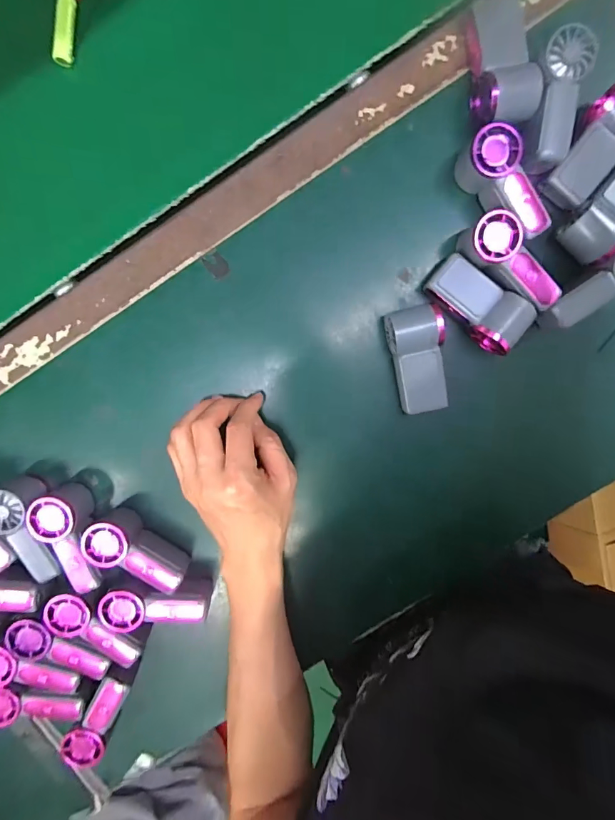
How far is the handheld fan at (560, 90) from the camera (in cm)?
34.5
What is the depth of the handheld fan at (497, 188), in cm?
35.3
